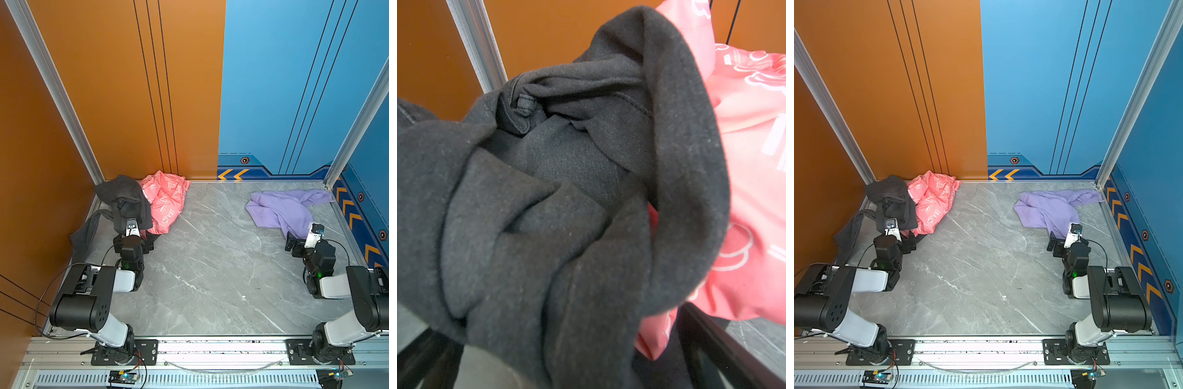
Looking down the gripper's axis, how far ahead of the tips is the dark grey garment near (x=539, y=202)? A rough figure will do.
0.02m
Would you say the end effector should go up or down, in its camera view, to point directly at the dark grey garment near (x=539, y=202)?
up
